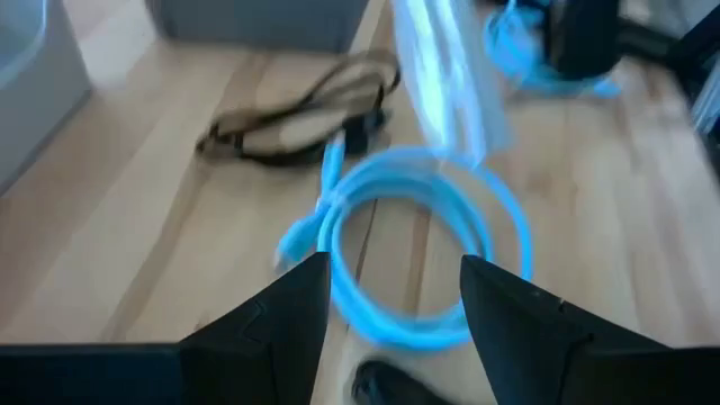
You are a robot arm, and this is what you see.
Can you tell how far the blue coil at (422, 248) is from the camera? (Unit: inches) 10.7 inches
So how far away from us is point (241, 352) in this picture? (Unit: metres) 0.050 metres
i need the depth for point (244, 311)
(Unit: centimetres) 7.0 centimetres
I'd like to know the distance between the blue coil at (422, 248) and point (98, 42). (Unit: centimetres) 31.4 centimetres
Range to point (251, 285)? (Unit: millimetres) 230 millimetres
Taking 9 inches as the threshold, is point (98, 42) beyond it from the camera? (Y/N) Y
